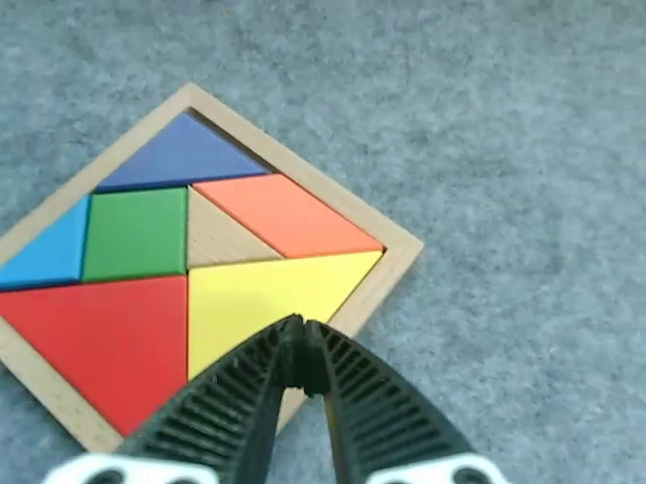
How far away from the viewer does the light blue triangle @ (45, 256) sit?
Around 159 mm.
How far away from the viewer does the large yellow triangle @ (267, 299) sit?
Around 154 mm.
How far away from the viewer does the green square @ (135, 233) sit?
Around 162 mm.
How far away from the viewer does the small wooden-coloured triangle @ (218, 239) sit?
Around 163 mm.
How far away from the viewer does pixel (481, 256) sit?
Around 172 mm.
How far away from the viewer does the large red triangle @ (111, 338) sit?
Around 148 mm.
